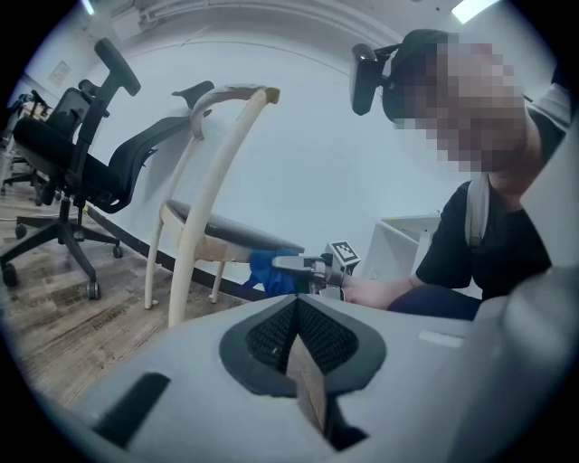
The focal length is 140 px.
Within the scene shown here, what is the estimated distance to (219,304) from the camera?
0.595 m

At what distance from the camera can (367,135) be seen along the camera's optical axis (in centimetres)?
87.2

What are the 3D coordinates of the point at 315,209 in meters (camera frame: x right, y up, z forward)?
(0.137, 0.125, 0.812)

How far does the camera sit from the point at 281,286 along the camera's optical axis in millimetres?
257

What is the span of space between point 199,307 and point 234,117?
1134 millimetres

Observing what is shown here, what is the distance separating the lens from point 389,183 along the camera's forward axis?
917 mm

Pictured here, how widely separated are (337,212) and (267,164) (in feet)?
1.728

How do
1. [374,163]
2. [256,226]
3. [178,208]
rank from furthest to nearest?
[374,163], [256,226], [178,208]

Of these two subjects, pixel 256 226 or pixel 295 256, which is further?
pixel 256 226

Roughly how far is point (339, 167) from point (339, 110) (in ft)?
1.681

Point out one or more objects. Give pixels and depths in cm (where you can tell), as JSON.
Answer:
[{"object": "person", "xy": [480, 249]}, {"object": "wood floor", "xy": [49, 340]}, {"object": "blue cloth", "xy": [269, 275], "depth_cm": 26.1}, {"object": "pale-legged chair", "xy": [201, 207], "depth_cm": 16.4}, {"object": "black office chair", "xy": [77, 149]}]

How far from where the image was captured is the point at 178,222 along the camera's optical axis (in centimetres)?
19.1

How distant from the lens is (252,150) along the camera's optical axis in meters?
0.743

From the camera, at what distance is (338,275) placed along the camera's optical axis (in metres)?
0.263

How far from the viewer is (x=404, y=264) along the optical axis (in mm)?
977

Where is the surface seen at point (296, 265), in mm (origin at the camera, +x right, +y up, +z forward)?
(7, -70, 263)

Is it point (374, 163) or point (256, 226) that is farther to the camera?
point (374, 163)

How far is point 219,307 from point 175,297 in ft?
1.742
